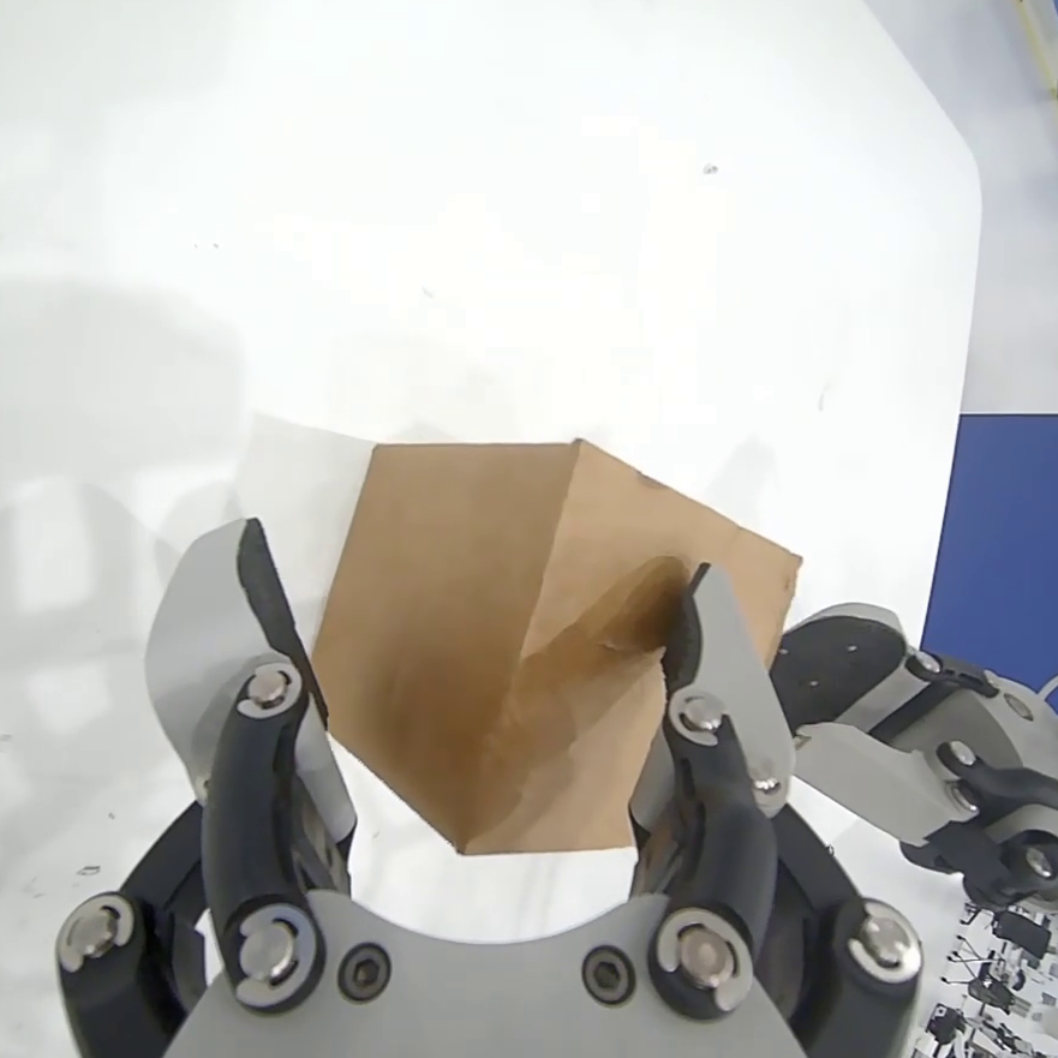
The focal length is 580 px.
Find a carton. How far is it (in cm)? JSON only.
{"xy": [479, 647], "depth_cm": 11.2}
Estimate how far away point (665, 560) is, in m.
0.123
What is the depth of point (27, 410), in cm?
11.5
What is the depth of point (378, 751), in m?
0.129
